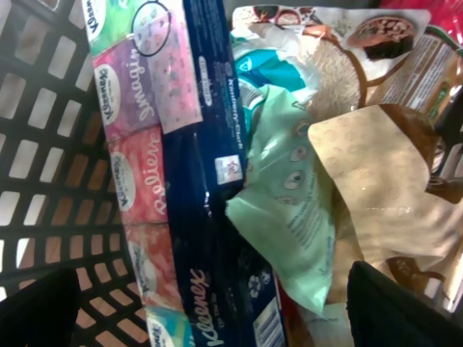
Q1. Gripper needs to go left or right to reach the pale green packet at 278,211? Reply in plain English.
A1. Confirmed: right.

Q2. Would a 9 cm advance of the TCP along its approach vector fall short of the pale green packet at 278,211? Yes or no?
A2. No

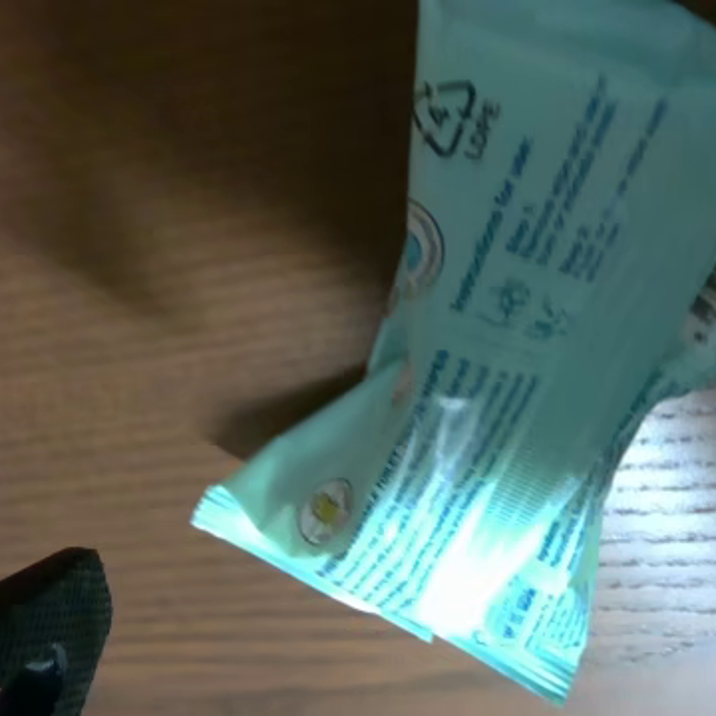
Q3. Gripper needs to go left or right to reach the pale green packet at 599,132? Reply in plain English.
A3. Confirmed: right.

